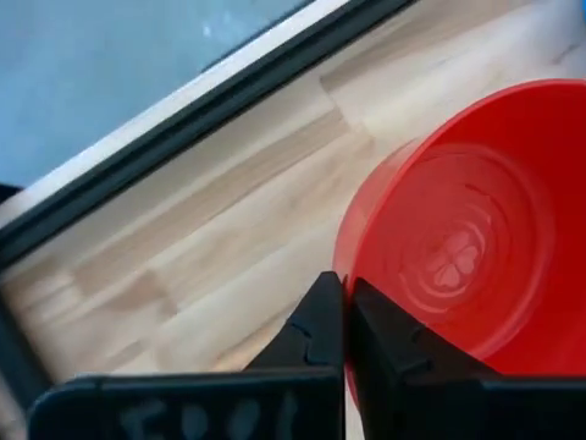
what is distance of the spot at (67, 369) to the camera about 0.295 meters
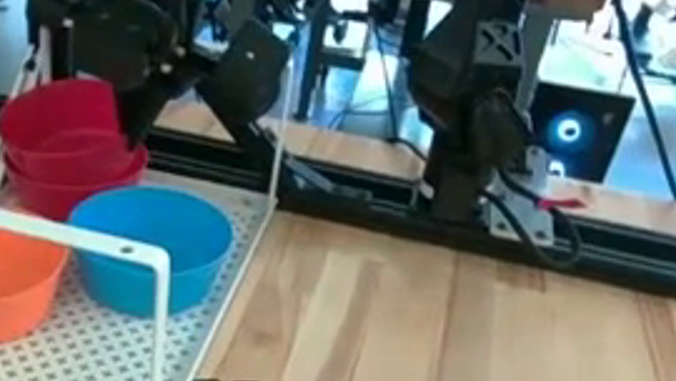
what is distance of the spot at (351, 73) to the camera about 3.071 meters
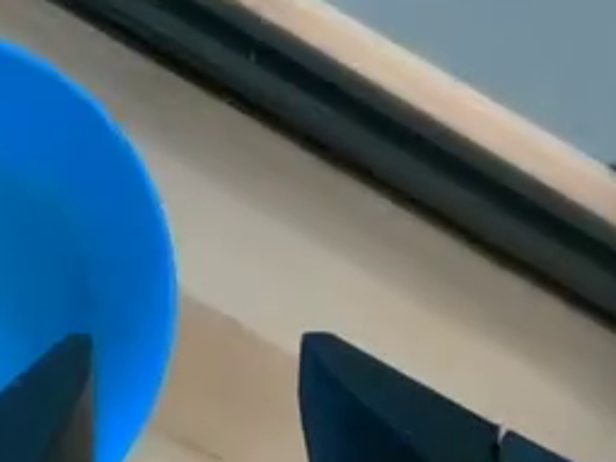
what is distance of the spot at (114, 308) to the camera about 0.191 meters
